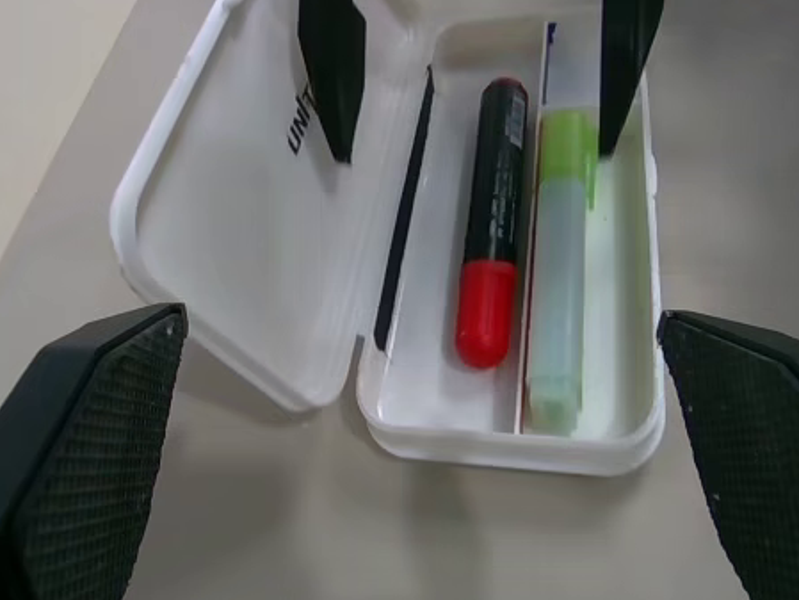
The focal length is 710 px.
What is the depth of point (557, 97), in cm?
28.3
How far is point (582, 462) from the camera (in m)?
0.20
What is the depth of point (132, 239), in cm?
15.3
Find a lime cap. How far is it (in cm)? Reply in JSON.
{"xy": [570, 143], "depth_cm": 25.0}
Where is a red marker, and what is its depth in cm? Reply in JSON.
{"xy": [488, 285], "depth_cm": 22.7}
